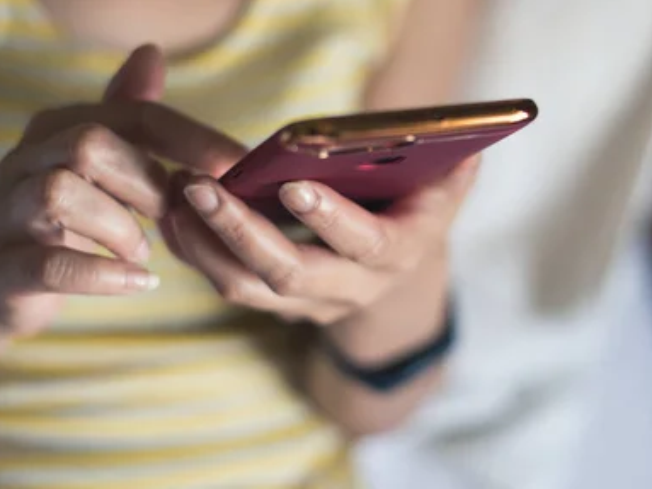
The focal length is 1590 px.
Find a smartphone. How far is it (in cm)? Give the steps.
Pixel: (373, 150)
Edges: (220, 181), (537, 113)
Size in the image = sqrt((537 - 220)**2 + (181 - 113)**2) = 324 px
Real size ~ 10.7 cm
Depth = focal length * real size / size in the image = 1590 * 10.7 / 324 = 52.5 cm
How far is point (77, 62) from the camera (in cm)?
74.5
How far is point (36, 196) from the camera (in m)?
0.576
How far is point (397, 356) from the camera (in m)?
0.789
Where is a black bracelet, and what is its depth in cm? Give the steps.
Pixel: (399, 365)
Edges: (339, 372), (455, 341)
Size in the image = sqrt((455 - 339)**2 + (372 - 341)**2) = 120 px
Real size ~ 6.0 cm
Depth = focal length * real size / size in the image = 1590 * 6.0 / 120 = 79.5 cm
